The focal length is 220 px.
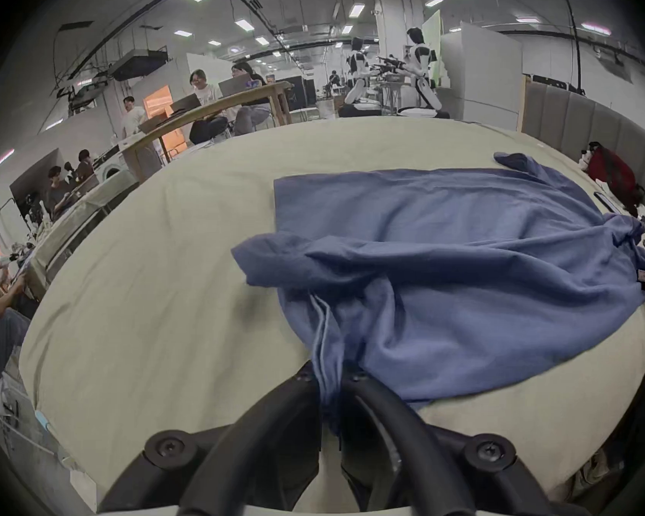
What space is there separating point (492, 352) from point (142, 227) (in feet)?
1.659

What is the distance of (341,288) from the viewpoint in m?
0.136

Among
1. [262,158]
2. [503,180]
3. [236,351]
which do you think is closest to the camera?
[236,351]

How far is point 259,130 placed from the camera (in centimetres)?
223.9

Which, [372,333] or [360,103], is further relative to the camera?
[360,103]

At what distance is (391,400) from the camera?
0.227ft

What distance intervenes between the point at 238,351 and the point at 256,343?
1.4cm

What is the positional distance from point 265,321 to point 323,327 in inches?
2.11

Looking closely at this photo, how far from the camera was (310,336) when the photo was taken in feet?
0.393

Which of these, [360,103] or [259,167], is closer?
[259,167]

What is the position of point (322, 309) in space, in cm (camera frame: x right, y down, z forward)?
(0.0, 3.0, 12.4)

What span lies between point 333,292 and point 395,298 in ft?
0.131

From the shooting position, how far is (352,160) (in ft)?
1.186

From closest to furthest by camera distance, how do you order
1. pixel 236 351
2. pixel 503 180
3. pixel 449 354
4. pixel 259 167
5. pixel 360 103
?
pixel 449 354 < pixel 236 351 < pixel 503 180 < pixel 259 167 < pixel 360 103

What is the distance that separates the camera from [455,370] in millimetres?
94

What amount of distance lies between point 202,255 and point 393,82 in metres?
3.980

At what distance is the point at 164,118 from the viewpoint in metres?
1.385

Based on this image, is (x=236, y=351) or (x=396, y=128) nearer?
(x=236, y=351)

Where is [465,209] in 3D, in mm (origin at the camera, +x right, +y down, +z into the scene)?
(158, -56, 205)

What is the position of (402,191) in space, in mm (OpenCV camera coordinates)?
(95, -81, 242)

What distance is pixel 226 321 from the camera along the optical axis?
0.149 m

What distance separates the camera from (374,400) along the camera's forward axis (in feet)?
0.232

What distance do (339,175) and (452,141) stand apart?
1.370 feet
